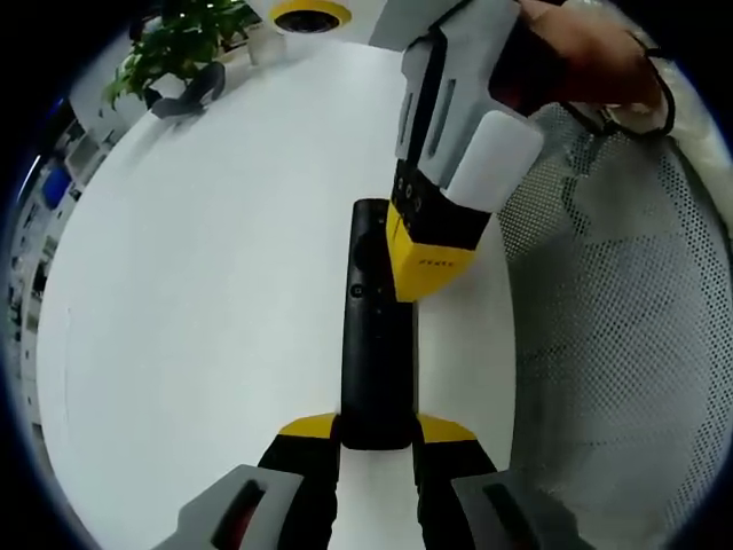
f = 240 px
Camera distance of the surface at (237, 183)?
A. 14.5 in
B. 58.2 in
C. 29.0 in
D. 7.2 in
D.
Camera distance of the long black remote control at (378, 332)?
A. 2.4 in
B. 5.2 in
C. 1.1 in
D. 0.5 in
B.
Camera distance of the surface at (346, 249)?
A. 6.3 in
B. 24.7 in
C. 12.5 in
A.
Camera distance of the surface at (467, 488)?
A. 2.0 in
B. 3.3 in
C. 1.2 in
A.
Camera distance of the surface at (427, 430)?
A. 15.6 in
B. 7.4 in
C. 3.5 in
C.
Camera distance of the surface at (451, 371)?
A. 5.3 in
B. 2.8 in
A.
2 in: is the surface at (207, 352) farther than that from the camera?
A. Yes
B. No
A.
